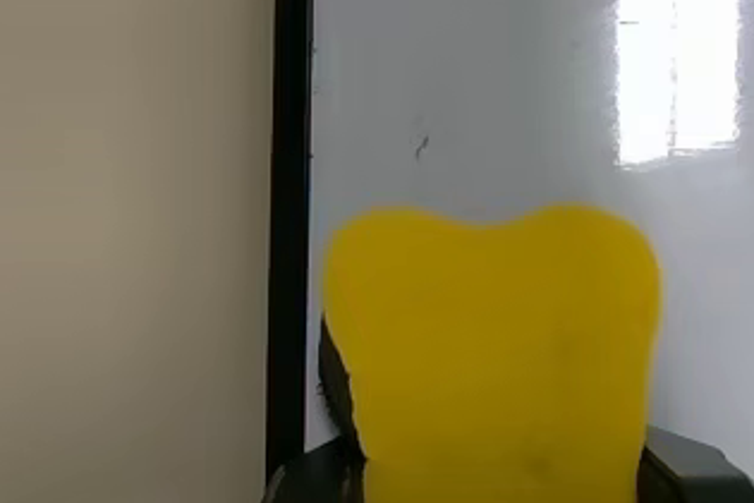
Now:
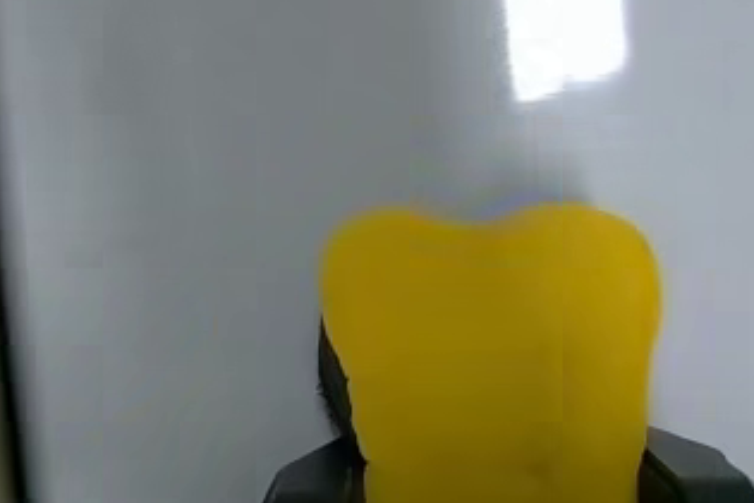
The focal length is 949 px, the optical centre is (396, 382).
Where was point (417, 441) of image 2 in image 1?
moved
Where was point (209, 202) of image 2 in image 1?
hidden
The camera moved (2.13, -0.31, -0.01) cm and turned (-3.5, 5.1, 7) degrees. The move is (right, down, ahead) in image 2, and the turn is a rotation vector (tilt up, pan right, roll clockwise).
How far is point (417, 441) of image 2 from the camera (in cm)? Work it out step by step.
Match in image 1: it moved, so can't triangulate
Depth ≈ 8.2 cm
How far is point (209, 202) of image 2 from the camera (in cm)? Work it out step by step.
Match in image 1: hidden, so can't triangulate
Depth ≈ 11.2 cm
